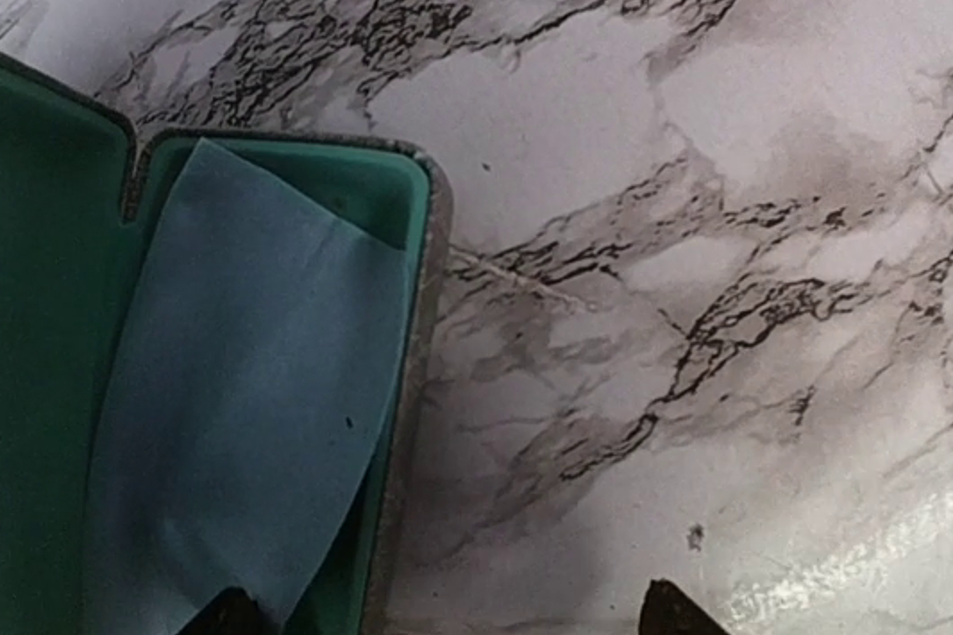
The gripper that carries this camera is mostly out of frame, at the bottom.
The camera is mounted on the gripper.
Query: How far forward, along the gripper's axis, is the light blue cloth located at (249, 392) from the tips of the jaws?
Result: 2.8 cm
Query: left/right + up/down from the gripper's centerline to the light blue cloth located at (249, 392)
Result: Left: 3.7 cm, up: 2.8 cm
